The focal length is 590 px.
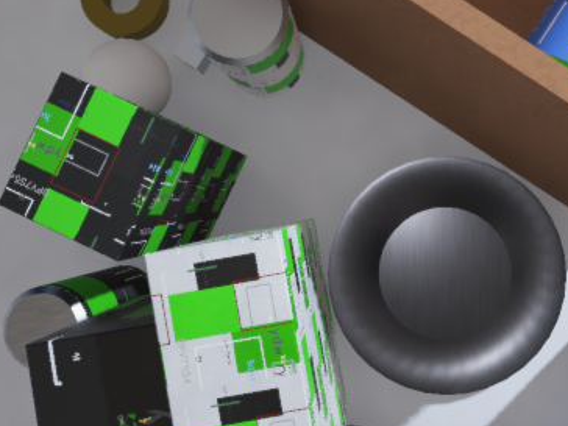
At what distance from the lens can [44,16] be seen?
20.69 inches

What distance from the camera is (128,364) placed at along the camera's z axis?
0.311m

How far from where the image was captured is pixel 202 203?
0.435 m

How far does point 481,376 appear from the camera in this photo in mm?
471

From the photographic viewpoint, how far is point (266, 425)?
277 millimetres

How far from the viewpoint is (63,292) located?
0.388m

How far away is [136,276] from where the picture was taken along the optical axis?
491 mm

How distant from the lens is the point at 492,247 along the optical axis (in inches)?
18.78
